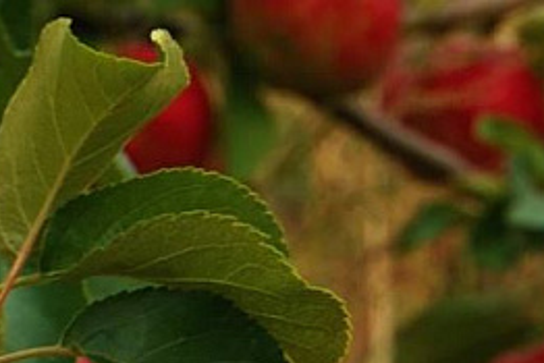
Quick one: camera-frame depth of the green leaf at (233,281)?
Its depth is about 91.7 centimeters.
